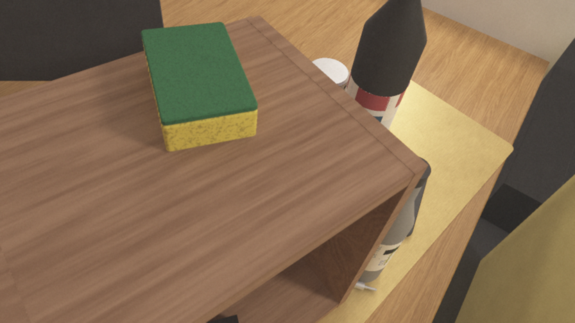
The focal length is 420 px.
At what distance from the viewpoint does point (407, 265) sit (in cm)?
61.1

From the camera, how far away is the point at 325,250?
51.1 cm

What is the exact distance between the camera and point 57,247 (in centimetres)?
25.6

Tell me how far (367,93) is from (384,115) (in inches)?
1.99

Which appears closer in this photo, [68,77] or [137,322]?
[137,322]

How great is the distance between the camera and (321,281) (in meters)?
0.565

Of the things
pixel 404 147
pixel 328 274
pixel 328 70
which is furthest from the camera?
pixel 328 70

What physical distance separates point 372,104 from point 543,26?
1.958ft

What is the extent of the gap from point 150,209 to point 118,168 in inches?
1.72

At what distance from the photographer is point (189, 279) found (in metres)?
0.253

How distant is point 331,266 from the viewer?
0.518 m

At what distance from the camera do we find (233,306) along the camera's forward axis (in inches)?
20.93

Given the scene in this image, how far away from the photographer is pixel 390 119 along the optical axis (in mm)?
654

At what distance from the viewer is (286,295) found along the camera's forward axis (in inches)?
21.58

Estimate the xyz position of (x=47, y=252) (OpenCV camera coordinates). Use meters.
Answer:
(-0.147, 0.055, 0.254)

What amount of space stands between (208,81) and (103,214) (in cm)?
12.0

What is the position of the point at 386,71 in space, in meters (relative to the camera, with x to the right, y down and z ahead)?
(0.134, -0.123, 0.566)

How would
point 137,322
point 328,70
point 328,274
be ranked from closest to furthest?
point 137,322 → point 328,274 → point 328,70

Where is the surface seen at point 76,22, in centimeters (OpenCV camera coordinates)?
(-25.8, -17.1, 50.9)

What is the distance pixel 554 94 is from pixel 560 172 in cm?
47.4

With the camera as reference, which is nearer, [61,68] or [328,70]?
[61,68]

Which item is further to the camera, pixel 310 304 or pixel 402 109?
pixel 402 109

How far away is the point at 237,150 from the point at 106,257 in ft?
0.384
